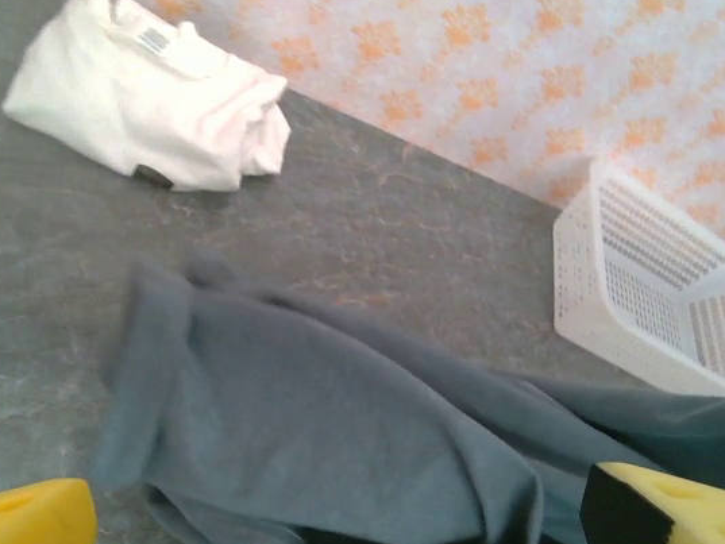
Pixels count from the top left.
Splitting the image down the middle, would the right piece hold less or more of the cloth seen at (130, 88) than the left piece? less
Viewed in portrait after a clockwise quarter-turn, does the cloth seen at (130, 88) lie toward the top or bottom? top
